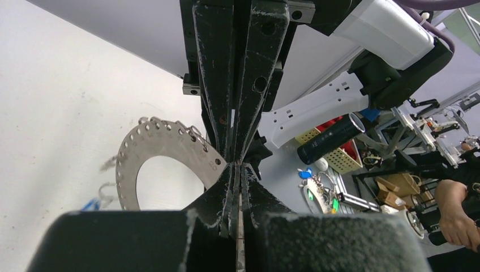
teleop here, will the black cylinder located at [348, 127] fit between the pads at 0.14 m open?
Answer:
Yes
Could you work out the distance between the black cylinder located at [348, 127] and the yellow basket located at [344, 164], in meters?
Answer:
Around 0.241 m
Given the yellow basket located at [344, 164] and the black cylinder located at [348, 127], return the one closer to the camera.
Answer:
The black cylinder
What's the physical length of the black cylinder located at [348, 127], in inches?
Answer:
Around 8.4 in
